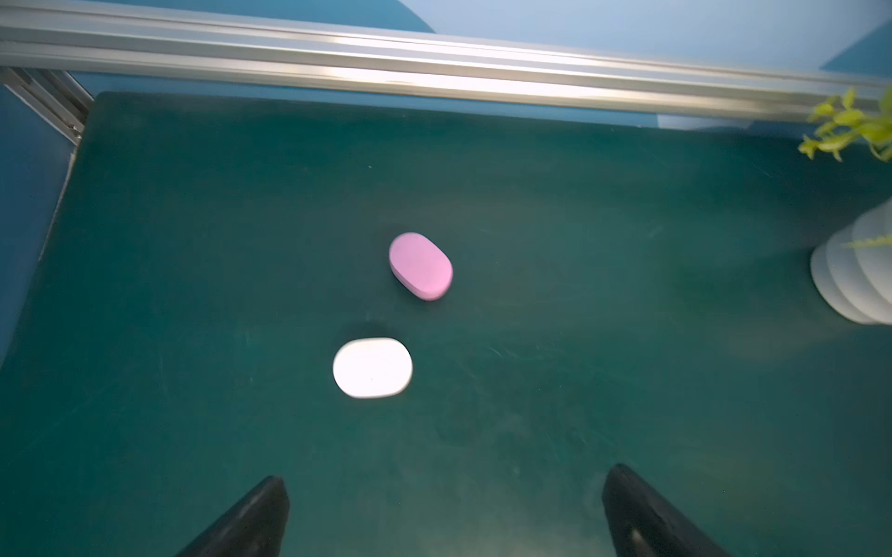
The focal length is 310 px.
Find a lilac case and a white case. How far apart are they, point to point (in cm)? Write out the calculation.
Lilac case: at (421, 266), depth ≈ 27.0 cm
White case: at (372, 367), depth ≈ 24.2 cm
Offset in the image plane ≈ 8.4 cm
Depth offset = 27.0 − 24.2 = 2.8 cm
Straight-line distance = √(offset in the image plane² + depth offset²) = √(8.4² + 2.8²) = 8.9 cm
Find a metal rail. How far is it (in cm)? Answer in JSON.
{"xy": [435, 63], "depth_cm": 27.4}
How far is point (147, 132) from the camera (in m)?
0.308
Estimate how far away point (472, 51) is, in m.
0.279
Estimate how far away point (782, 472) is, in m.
0.281
